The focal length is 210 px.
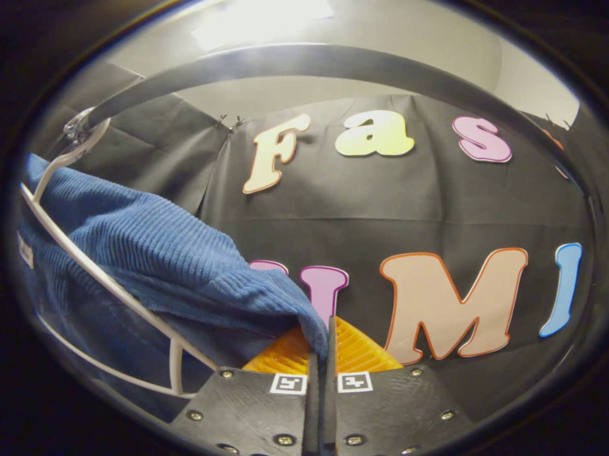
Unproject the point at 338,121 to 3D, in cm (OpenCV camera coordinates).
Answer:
(11.3, -43.9, 62.6)

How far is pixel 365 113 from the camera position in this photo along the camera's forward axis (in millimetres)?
591

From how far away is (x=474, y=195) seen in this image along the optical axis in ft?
1.152

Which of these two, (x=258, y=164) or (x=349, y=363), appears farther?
(x=258, y=164)

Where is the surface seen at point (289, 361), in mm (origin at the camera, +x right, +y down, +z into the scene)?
(-9, 75, 79)

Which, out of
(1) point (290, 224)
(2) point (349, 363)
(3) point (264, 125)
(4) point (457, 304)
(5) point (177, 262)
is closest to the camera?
(2) point (349, 363)

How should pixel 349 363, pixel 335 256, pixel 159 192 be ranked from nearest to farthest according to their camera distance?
pixel 349 363
pixel 335 256
pixel 159 192

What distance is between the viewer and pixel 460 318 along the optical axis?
27.6 centimetres

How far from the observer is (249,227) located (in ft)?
1.965

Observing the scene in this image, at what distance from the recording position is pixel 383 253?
1.307 ft

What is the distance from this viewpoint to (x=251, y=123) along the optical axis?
905 millimetres

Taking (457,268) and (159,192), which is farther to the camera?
(159,192)

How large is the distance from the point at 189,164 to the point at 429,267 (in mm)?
930

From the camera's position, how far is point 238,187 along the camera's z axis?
703 millimetres

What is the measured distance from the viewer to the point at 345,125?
0.604 meters

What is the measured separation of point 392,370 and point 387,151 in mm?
570

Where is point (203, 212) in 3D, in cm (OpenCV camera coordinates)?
(-40.8, -7.3, 74.2)

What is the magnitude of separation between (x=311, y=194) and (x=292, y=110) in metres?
0.580

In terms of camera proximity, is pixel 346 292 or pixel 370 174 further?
pixel 370 174

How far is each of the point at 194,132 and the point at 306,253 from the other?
83.4 cm

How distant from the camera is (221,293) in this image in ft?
0.318

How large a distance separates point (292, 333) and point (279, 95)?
1208 mm

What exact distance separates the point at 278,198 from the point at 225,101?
1.022 metres
